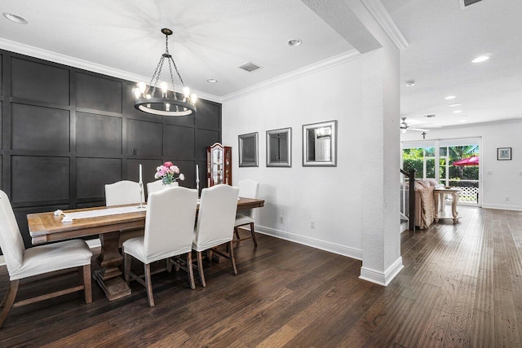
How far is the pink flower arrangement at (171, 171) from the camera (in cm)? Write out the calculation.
Endpoints: (154, 175), (184, 176)
Actual size: about 36.5 cm
Size in pixels = sqrt((184 - 154)^2 + (176 - 175)^2) = 30 px
Focal length: about 240 px
Depth = focal length * actual size / size in pixels = 240 * 36.5 / 30 = 292.0 cm
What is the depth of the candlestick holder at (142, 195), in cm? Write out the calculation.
Endpoints: (141, 180), (142, 208)
Actual size: about 32.6 cm
Size in pixels = sqrt((142 - 141)^2 + (208 - 180)^2) = 28 px
Depth = focal length * actual size / size in pixels = 240 * 32.6 / 28 = 279.4 cm
